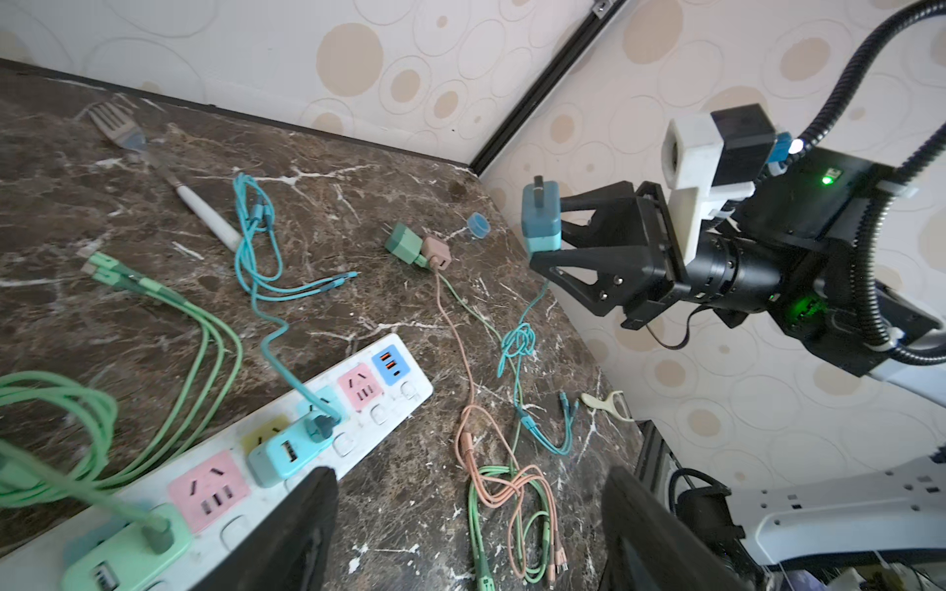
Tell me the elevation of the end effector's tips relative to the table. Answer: around 23.5 centimeters
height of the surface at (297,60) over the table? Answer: around 6.8 centimeters
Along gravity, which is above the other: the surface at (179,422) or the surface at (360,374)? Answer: the surface at (360,374)
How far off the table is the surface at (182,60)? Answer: around 2.3 centimeters
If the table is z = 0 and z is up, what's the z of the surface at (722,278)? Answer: around 29.9 centimeters
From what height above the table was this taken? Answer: around 31.6 centimeters
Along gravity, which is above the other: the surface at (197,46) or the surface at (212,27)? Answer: the surface at (212,27)
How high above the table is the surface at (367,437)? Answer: around 3.1 centimeters
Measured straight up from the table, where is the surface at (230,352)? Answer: around 0.0 centimeters
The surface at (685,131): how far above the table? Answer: around 33.2 centimeters
